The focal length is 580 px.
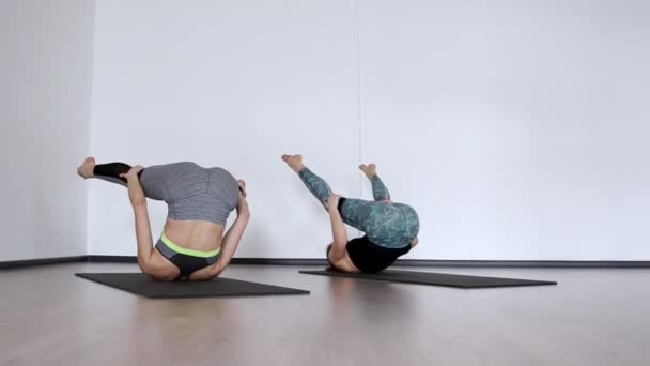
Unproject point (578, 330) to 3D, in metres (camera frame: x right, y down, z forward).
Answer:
(0.75, 0.43, 1.70)

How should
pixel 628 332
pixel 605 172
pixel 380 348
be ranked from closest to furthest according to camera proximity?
pixel 380 348 < pixel 628 332 < pixel 605 172

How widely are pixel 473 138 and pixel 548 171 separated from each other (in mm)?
747

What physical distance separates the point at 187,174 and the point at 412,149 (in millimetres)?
2926

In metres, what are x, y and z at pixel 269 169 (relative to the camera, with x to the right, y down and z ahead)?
(-0.51, -0.12, 5.39)

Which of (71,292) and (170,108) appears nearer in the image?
(71,292)

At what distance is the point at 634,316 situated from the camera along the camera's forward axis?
204 cm

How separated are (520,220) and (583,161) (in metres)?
0.81

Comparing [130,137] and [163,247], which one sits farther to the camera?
[130,137]

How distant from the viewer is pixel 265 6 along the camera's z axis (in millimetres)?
5637

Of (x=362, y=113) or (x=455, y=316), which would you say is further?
(x=362, y=113)

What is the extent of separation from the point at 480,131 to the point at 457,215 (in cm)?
82

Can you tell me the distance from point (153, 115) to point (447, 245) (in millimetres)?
3011

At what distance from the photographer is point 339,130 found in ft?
17.8

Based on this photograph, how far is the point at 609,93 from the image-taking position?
17.6 ft

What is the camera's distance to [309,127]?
5449mm

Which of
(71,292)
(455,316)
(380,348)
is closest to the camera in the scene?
(380,348)

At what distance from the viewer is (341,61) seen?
5.55 meters

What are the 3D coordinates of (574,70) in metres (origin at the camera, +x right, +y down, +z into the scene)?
(2.34, -1.06, 5.42)

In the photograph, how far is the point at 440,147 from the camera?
5.37 metres

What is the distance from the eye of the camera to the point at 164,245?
2.83 meters

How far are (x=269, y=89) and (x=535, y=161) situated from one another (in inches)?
101

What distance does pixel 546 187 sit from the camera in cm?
528
